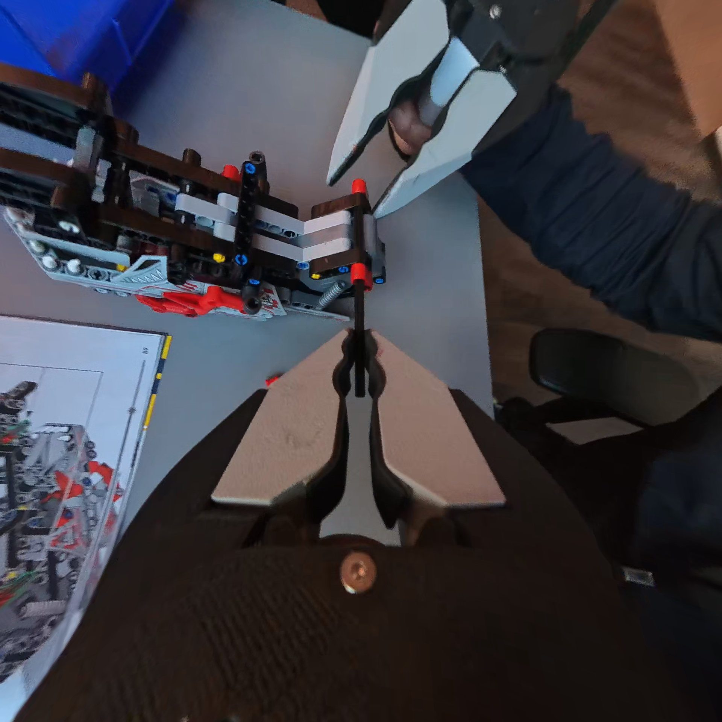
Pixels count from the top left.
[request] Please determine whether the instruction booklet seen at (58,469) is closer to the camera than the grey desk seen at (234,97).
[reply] yes
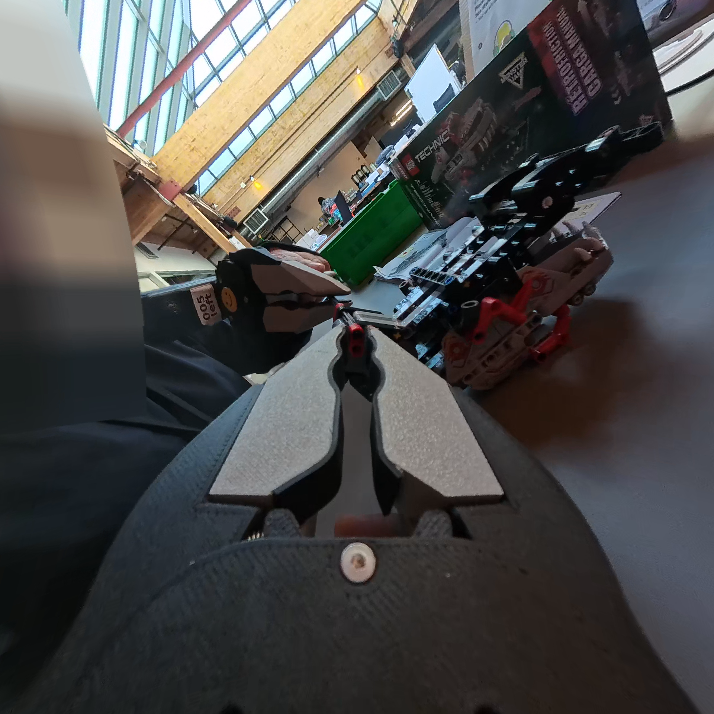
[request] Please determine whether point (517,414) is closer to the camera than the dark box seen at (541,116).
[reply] yes
